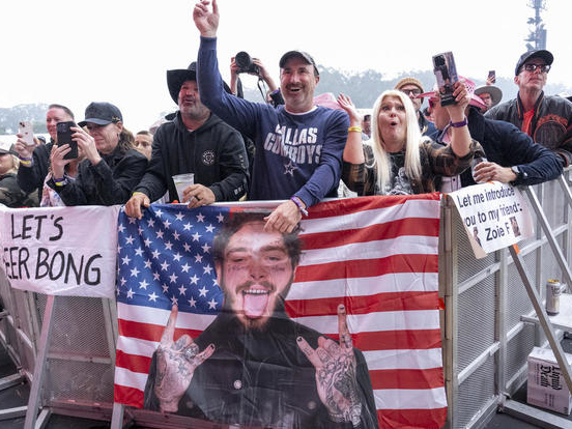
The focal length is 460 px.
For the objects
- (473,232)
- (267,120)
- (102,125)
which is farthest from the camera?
(102,125)

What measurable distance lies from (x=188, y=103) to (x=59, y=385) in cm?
250

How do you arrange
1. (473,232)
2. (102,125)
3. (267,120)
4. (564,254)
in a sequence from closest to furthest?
(473,232)
(267,120)
(102,125)
(564,254)

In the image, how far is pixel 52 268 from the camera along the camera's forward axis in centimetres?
325

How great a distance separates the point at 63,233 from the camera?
127 inches

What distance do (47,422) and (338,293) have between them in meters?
2.74

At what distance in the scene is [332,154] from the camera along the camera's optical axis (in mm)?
2921

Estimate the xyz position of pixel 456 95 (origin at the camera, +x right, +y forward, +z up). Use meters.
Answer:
(1.03, 2.80, 0.72)

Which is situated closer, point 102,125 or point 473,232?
point 473,232

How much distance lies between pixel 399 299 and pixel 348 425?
0.78m

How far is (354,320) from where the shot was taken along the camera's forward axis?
2633 mm

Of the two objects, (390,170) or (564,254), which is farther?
(564,254)

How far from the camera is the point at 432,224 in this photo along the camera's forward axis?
8.20ft

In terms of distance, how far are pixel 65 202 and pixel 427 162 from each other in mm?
2705

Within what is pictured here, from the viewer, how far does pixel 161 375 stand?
2944 millimetres

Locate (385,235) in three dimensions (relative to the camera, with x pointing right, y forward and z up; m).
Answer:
(0.56, 2.57, -0.12)

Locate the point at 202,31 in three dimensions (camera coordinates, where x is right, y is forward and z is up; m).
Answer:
(-0.51, 2.84, 1.13)

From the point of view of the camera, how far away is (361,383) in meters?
2.62

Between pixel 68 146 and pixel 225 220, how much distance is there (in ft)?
4.26

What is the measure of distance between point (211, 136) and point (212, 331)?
147 centimetres

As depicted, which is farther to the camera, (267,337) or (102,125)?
(102,125)

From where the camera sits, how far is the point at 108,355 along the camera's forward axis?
11.4ft

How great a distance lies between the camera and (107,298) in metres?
3.37
